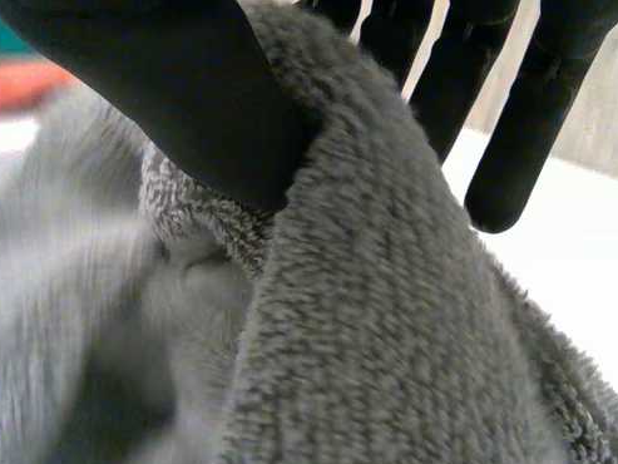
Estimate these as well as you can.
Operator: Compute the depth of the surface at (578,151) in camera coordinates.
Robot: Roughly 23 inches.
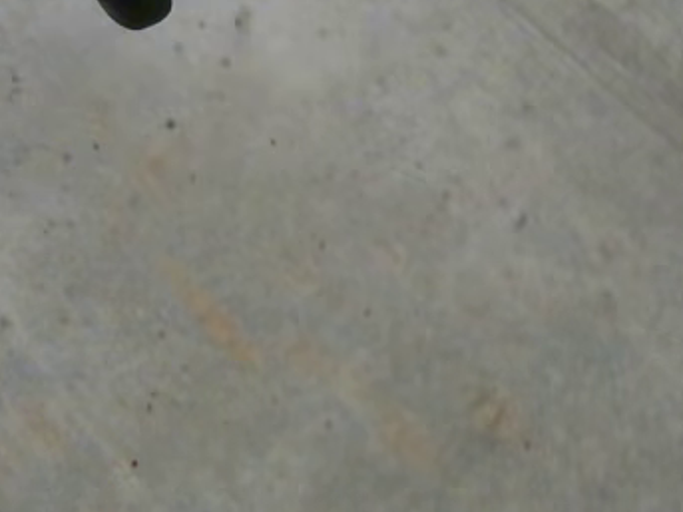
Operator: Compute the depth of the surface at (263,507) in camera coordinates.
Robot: Roughly 22 inches.
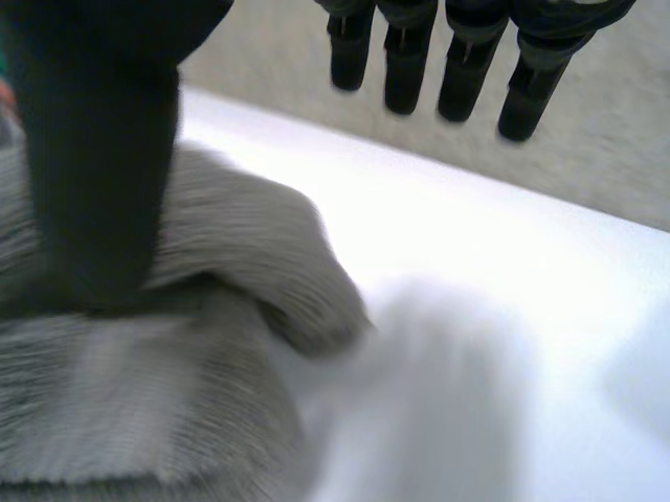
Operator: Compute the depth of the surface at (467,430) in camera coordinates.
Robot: Roughly 12 inches.
